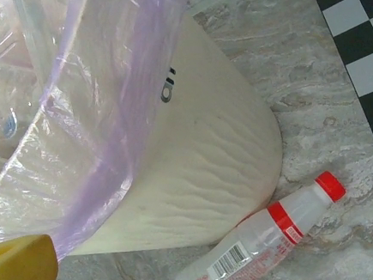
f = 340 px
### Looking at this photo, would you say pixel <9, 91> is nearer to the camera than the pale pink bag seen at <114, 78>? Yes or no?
No

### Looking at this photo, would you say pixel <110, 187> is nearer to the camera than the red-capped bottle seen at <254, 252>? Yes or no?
Yes

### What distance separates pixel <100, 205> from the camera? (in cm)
Around 17.9 cm

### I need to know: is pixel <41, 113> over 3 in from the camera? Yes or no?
Yes

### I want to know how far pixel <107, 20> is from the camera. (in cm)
Around 15.5 cm

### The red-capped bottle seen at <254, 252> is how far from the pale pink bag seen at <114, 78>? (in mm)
Around 239 mm

